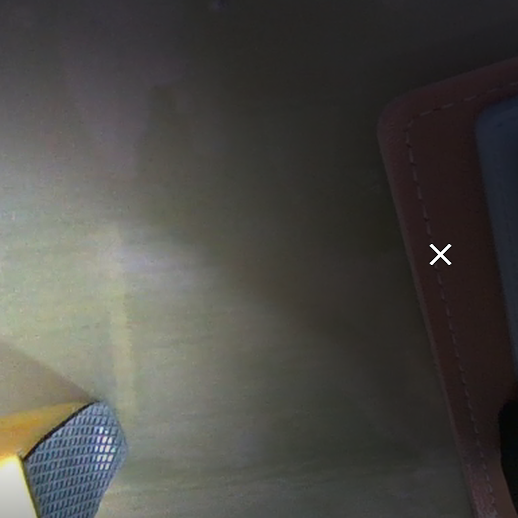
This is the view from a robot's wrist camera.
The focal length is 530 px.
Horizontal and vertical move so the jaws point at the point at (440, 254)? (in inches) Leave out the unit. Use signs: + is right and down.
+0.8, -1.2

